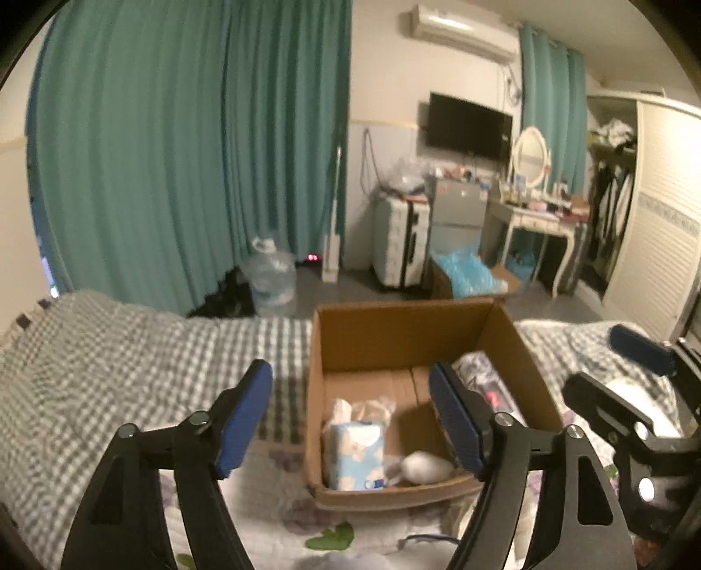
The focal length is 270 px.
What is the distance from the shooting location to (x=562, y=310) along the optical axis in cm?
170.3

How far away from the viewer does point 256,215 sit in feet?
6.40

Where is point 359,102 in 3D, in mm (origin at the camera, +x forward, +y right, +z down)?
(1560, 85, -1360)

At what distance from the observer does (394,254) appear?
1692mm

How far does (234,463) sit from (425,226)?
5.527 ft

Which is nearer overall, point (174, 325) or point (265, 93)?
point (174, 325)

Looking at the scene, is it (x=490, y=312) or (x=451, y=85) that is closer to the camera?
(x=490, y=312)

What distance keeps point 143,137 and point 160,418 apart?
3.912 feet

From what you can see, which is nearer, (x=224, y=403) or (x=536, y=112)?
(x=224, y=403)

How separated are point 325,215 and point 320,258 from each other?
34.8 cm

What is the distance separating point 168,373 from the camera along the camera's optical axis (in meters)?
0.32

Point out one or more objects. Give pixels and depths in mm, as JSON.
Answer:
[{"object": "pale-blue tissue pack", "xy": [356, 456], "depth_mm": 207}, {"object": "brown cardboard box", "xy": [403, 325], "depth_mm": 300}]

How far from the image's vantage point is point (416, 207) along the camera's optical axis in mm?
1527

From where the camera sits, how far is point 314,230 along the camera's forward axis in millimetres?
2073

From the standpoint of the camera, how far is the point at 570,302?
1817 mm

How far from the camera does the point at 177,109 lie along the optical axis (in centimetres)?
95.3

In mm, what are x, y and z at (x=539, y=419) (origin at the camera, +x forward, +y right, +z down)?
(190, 184, 119)

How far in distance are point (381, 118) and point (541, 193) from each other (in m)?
1.45
